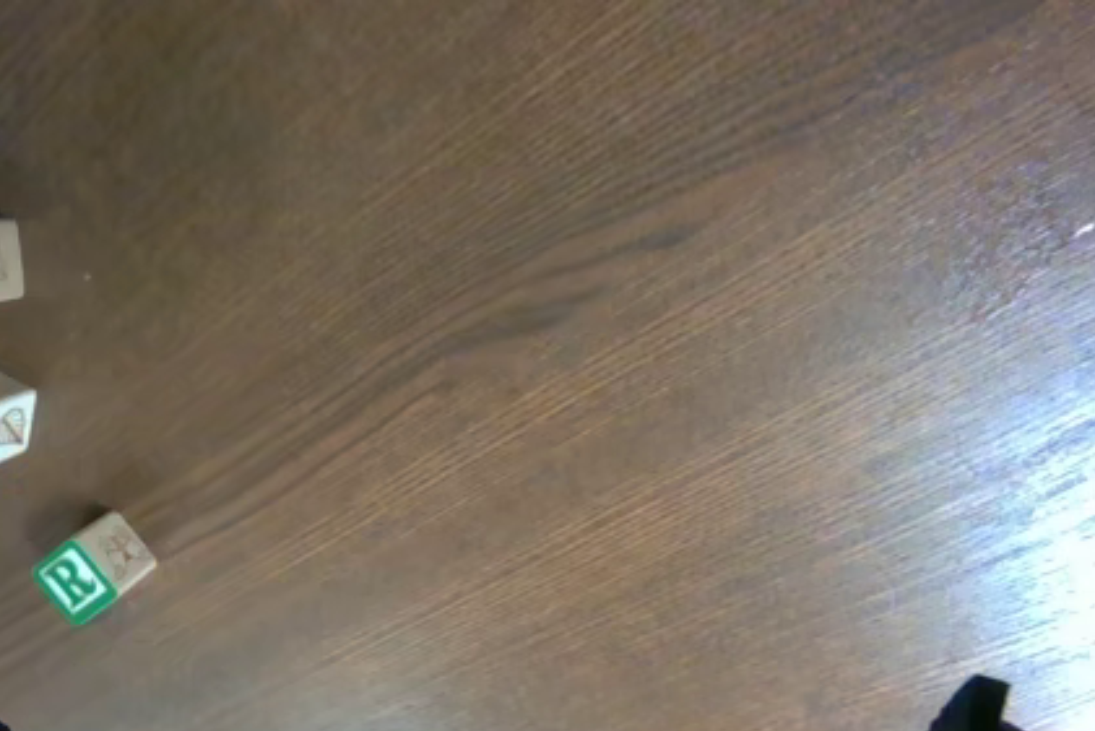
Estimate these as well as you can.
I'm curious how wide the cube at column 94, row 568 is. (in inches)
Around 1.6in, I'd say.
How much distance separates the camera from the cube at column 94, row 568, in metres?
Looks like 0.337m.
